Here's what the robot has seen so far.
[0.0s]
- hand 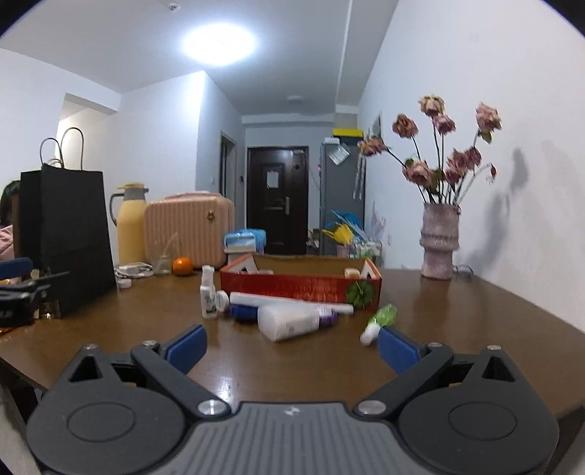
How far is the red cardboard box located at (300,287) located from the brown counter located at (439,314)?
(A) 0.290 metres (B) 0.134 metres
(A)
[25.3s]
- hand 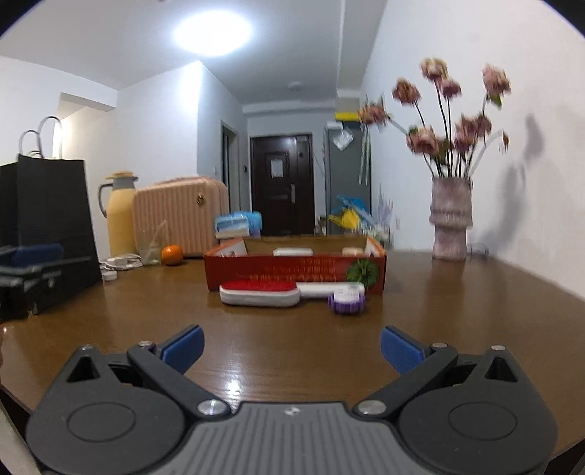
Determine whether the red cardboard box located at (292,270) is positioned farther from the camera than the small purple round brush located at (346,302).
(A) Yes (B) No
(A)
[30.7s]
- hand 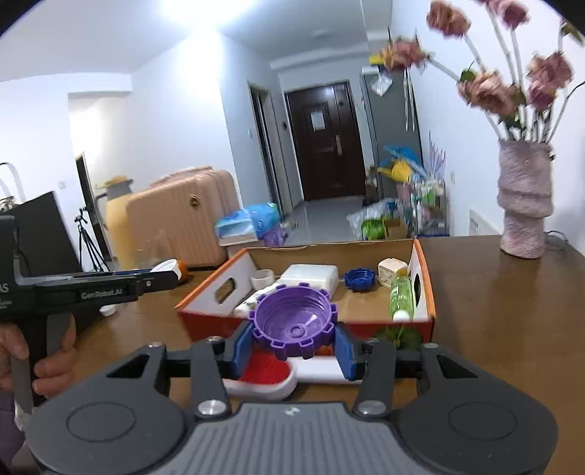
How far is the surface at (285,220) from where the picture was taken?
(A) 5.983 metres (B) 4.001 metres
(B)
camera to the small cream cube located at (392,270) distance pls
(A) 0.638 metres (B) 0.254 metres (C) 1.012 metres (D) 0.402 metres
(D)
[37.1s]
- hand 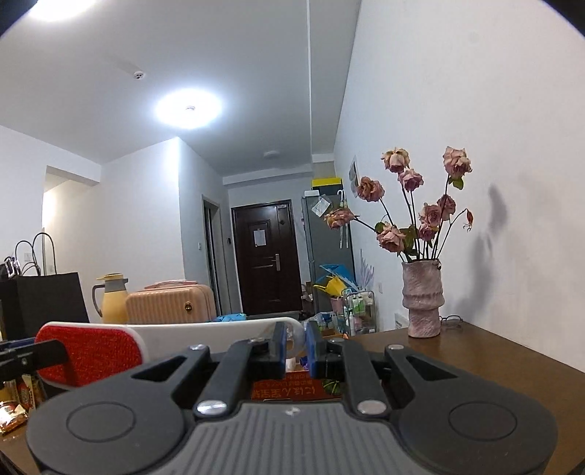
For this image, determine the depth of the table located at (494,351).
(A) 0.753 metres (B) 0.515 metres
(B)
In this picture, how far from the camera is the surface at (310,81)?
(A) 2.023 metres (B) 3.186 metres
(A)
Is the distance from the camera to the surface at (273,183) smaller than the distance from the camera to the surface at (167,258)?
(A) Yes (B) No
(B)
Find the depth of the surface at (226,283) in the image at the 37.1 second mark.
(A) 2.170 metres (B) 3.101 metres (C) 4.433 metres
(C)
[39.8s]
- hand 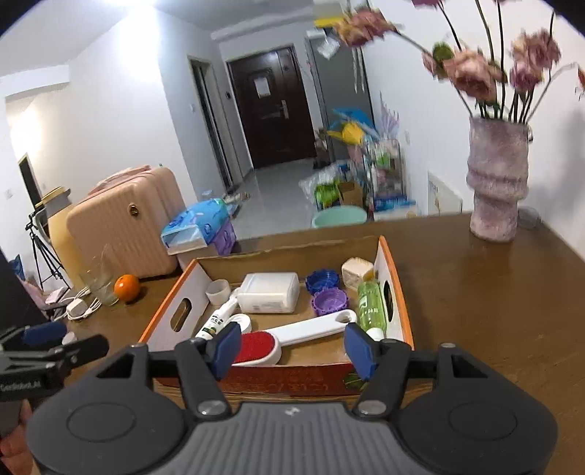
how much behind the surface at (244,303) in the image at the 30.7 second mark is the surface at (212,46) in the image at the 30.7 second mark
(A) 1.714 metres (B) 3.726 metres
(A)
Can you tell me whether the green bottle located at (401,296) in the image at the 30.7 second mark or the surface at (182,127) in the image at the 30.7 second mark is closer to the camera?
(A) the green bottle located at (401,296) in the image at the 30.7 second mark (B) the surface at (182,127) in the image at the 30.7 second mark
(A)
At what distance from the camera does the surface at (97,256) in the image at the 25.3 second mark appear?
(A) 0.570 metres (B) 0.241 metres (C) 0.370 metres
(A)
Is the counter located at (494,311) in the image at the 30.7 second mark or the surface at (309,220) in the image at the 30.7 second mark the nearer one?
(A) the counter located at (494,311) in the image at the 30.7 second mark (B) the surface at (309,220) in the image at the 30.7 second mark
(A)
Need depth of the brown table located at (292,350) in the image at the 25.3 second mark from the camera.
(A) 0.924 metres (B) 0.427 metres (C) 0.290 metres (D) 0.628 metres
(C)
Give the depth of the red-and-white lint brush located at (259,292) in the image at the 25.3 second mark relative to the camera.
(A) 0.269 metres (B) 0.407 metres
(B)
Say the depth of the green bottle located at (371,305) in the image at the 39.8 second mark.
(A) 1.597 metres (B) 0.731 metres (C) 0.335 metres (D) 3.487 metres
(C)
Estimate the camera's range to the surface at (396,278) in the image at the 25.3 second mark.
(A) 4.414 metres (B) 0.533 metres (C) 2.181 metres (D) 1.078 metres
(B)
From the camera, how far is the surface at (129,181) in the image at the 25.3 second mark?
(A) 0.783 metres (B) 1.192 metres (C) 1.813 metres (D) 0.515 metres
(A)
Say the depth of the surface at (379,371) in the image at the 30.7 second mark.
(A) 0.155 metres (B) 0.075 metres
(B)
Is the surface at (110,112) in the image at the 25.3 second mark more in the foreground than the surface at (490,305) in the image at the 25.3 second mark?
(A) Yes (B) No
(B)
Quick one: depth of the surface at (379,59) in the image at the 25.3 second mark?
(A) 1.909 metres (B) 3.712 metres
(A)
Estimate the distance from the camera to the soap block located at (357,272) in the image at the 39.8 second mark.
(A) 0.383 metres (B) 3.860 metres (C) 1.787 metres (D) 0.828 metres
(A)
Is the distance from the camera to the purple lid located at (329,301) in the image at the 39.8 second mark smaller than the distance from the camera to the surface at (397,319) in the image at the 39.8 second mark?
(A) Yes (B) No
(B)
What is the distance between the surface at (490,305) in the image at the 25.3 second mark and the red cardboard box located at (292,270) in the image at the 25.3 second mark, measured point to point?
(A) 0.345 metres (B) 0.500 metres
(A)
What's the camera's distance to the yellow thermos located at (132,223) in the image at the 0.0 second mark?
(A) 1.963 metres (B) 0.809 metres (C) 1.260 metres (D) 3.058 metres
(B)
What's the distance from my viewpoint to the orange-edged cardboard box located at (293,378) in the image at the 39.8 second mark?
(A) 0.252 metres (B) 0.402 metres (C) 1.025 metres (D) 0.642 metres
(A)
